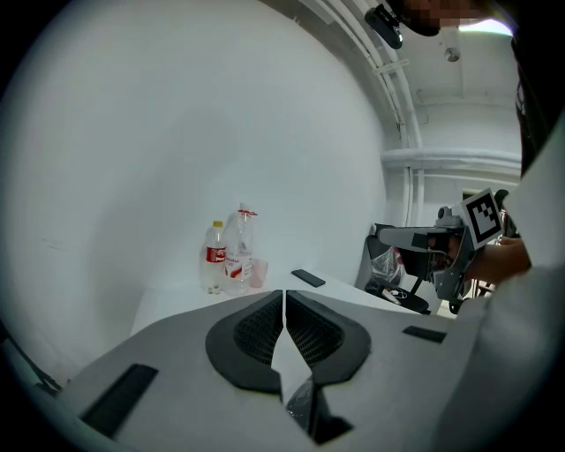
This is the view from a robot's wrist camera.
**Question:** If I'm looking through this camera, how far away is the spot at pixel (401, 183)? [mm] Answer in JSON.
**Answer:** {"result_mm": 1572}

**Question:** The spot at pixel (222, 272) is how far from the camera? [mm] Answer in JSON.
**Answer:** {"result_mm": 398}

**Question:** At what distance from the camera does the spot at pixel (278, 132) appear? [mm] Answer in JSON.
**Answer:** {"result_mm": 488}

**Question:** Say which is nearer to the lens: the spot at pixel (300, 152) or the spot at pixel (335, 226). Answer in JSON.
**Answer:** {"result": "spot at pixel (300, 152)"}

**Question:** Checking: how far is the spot at pixel (320, 166) from my camera right now? [mm] Answer in JSON.
**Answer:** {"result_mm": 676}

**Question:** Where along the depth axis is the spot at pixel (251, 182), counting from the camera? [mm] Answer in JSON.
**Answer:** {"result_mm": 457}

**Question:** Distance of the spot at pixel (300, 152) relative to the spot at pixel (278, 132)? [mm] Answer in JSON.
**Answer:** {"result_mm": 140}

**Question:** How far apart are the spot at pixel (335, 226) and the spot at pixel (251, 182) in real space, point to point? [mm] Answer in JSON.
**Answer:** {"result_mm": 639}

